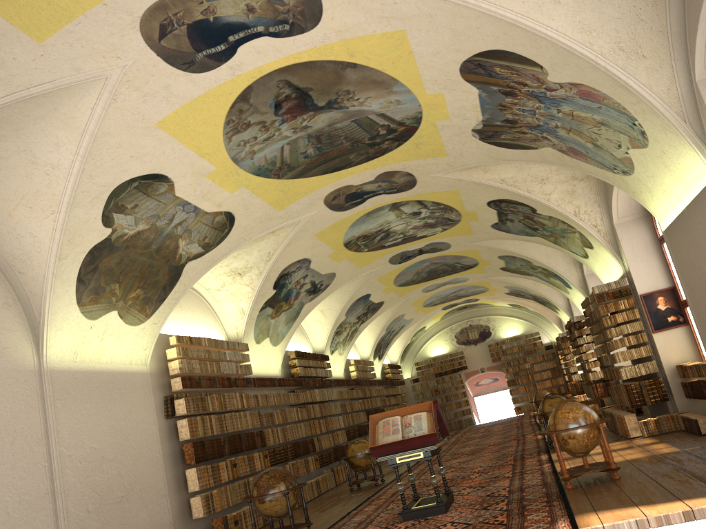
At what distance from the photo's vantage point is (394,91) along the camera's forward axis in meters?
10.9

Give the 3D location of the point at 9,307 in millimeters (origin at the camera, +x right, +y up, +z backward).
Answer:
(-5897, -531, -10509)

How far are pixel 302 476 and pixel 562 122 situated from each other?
1483 centimetres

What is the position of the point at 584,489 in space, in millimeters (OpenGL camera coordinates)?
(3830, -3525, -10123)

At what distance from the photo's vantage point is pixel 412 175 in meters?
15.2

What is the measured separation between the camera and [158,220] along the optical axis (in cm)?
1206

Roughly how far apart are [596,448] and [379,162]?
339 inches

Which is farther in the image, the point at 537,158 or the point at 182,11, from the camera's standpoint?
the point at 537,158

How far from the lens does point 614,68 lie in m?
8.43

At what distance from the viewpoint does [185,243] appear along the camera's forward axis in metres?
13.3

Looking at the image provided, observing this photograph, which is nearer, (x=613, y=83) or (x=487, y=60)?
(x=613, y=83)

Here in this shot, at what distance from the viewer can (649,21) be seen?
812cm

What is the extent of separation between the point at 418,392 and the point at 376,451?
1236 inches

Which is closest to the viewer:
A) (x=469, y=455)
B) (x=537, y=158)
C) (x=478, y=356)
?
(x=537, y=158)

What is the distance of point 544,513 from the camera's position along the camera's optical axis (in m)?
8.92

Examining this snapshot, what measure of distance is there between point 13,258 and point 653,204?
37.4ft

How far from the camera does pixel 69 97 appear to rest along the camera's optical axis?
8.58m

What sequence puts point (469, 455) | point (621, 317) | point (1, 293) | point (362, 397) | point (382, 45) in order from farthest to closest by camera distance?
point (362, 397) → point (469, 455) → point (621, 317) → point (1, 293) → point (382, 45)

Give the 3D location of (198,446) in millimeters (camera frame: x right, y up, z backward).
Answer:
(-3482, -3828, -13754)

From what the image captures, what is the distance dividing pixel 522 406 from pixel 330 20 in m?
34.1

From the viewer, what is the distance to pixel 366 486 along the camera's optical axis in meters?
18.4

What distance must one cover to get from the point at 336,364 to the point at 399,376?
12.0 m

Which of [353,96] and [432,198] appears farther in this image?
[432,198]
